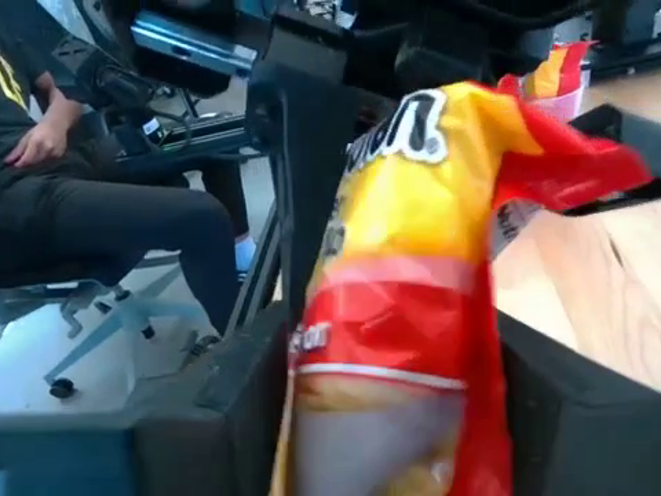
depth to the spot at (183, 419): 0.05 meters.
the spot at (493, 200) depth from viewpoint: 0.10 meters.
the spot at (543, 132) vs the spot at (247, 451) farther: The spot at (543, 132).
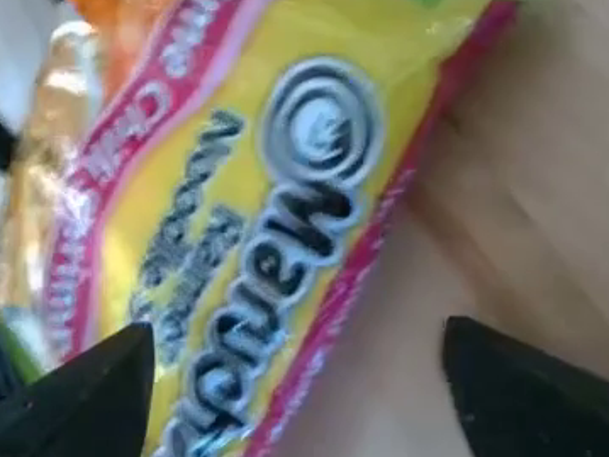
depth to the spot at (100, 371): 0.08 meters.
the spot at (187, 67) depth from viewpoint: 0.11 meters.
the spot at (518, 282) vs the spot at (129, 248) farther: The spot at (129, 248).
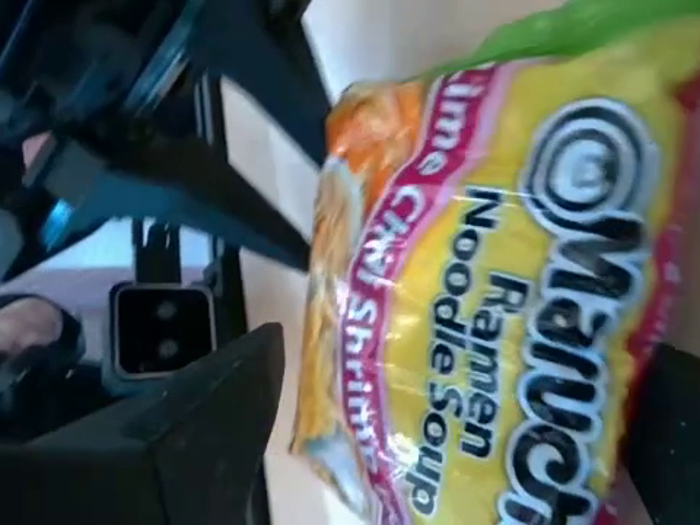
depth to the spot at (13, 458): 0.04 meters.
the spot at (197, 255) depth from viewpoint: 0.24 meters.
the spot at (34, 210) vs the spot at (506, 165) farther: The spot at (34, 210).
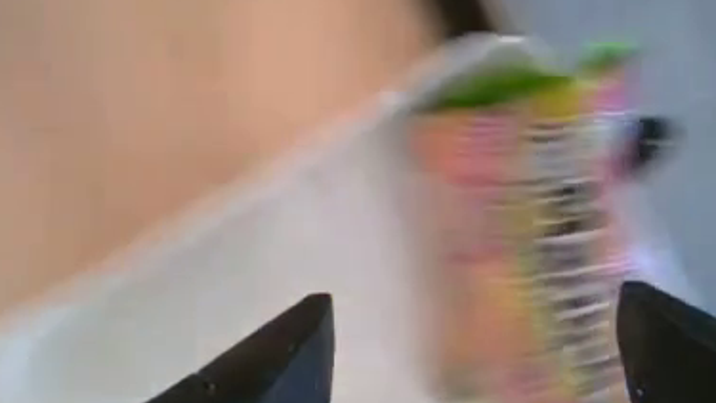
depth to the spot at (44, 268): 0.23 meters.
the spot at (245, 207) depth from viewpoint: 0.25 meters.
